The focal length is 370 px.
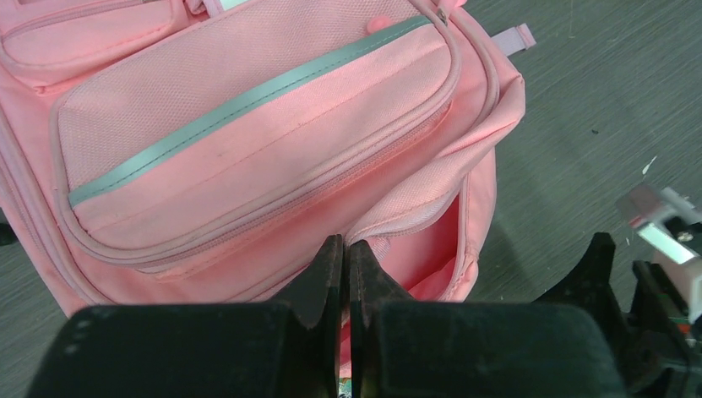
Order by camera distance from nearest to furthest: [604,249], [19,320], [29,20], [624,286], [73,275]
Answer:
[73,275] → [29,20] → [604,249] → [19,320] → [624,286]

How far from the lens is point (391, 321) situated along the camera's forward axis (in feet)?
0.110

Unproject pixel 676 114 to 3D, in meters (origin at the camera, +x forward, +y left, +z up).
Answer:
(0.414, -0.373, 0.097)

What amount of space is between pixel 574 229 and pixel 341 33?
13.22 inches

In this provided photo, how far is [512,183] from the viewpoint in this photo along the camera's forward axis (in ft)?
1.266

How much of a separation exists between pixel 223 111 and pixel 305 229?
0.072m

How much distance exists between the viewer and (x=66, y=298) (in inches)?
6.93

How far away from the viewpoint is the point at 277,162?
0.181 metres

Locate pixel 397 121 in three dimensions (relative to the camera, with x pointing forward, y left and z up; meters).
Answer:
(0.182, -0.023, 0.039)

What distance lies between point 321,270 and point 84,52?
0.741 ft

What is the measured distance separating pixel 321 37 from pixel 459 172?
11.1cm

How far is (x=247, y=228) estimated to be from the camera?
181 mm

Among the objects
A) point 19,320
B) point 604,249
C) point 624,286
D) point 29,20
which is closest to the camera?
point 29,20

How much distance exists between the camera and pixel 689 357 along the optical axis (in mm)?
184

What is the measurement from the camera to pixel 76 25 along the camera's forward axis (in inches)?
8.80

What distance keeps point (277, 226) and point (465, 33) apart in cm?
14.6

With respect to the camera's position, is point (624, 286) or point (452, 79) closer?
point (452, 79)

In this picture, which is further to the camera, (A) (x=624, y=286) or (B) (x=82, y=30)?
(A) (x=624, y=286)

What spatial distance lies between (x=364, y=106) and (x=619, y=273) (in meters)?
0.378

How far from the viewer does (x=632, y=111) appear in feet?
1.338

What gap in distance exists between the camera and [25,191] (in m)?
0.184

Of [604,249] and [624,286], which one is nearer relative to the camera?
[604,249]

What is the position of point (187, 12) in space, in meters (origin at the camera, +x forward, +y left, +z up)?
(0.242, 0.110, 0.125)
